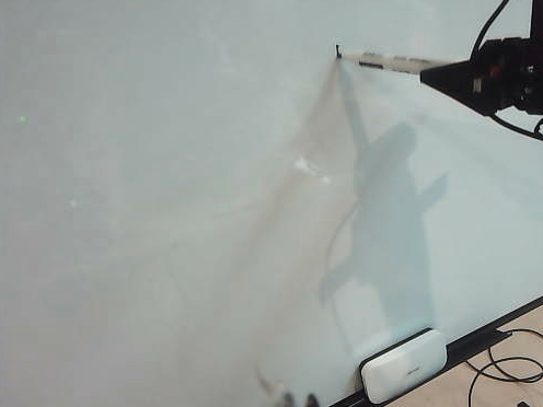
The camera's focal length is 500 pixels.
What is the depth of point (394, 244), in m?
0.639
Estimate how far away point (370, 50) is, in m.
0.545
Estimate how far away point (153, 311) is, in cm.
51.8
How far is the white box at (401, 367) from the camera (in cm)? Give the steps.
True size ≈ 13.2 cm
Edge pixels: (363, 388), (445, 344)
Size in pixels = √((445 − 363)² + (388 − 344)²) = 93 px
Distance from the camera = focal length × true size / size in pixels = 500 × 13.2 / 93 = 71.0 cm
